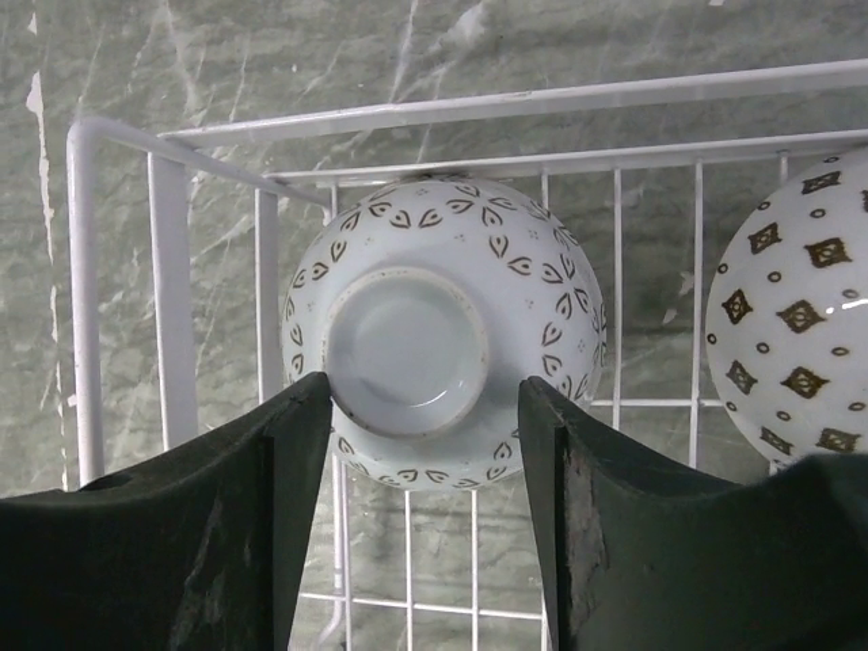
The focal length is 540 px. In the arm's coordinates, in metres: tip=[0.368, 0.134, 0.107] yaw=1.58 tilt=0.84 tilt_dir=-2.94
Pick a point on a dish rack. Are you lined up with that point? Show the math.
Dish rack: pixel (407, 115)
Where the gripper would land if it went straight down: (433, 381)
Gap right in the picture ≈ -0.004 m
Gap up in the picture ≈ 0.071 m
Picture right, in the arm's axes = (cos(yaw), sin(yaw)) = (cos(1.58), sin(1.58)) = (-0.009, 1.000)
Picture up, in the arm's axes = (-sin(yaw), cos(yaw)) = (-1.000, -0.009)
Move = gap right · picture right + gap up · picture up = -0.004 · (-0.009, 1.000) + 0.071 · (-1.000, -0.009) = (-0.071, -0.005) m
New position = tip + move = (0.368, 0.134) + (-0.071, -0.005) = (0.297, 0.129) m
Length of the move = √((-0.071)² + (-0.005)²) = 0.071 m
Lined up (within 0.02 m)? 0.071 ≥ 0.02, so no
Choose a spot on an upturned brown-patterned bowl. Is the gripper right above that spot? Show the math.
Upturned brown-patterned bowl: pixel (448, 244)
Where the gripper would land if it went straight down: (433, 381)
Gap right in the picture ≈ 0.003 m
Gap up in the picture ≈ 0.039 m
Picture right, in the arm's axes = (cos(yaw), sin(yaw)) = (cos(1.58), sin(1.58)) = (-0.009, 1.000)
Picture up, in the arm's axes = (-sin(yaw), cos(yaw)) = (-1.000, -0.009)
Move = gap right · picture right + gap up · picture up = 0.003 · (-0.009, 1.000) + 0.039 · (-1.000, -0.009) = (-0.039, 0.003) m
New position = tip + move = (0.368, 0.134) + (-0.039, 0.003) = (0.329, 0.137) m
Length of the move = √((-0.039)² + 0.003²) = 0.039 m
Lined up (within 0.02 m)? 0.039 ≥ 0.02, so no
